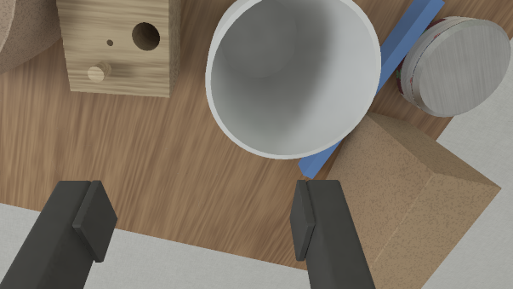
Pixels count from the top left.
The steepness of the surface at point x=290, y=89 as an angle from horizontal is 86°.
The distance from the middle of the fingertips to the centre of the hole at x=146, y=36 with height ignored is 4.7 cm.
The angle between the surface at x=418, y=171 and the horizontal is 90°.
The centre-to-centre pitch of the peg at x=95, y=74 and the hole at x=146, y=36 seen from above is 3.6 cm.
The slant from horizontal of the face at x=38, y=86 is 0°.
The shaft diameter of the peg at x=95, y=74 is 1.0 cm.
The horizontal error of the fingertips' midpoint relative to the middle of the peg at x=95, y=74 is 6.9 cm.
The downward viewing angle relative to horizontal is 61°.
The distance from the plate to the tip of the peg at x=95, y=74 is 1.5 cm.
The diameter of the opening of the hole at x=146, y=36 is 1.7 cm.
